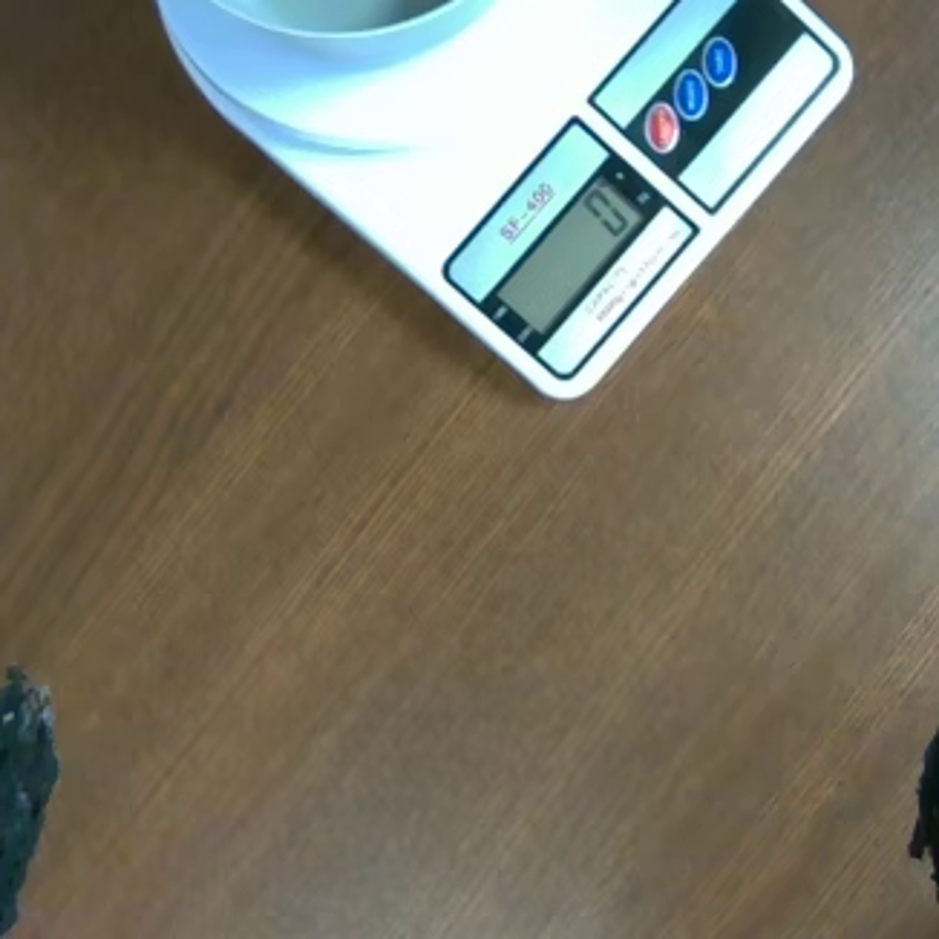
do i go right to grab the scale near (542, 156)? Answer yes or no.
yes
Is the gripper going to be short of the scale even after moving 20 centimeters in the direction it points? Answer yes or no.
yes
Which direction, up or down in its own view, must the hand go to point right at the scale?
Up, as the camera sees it.
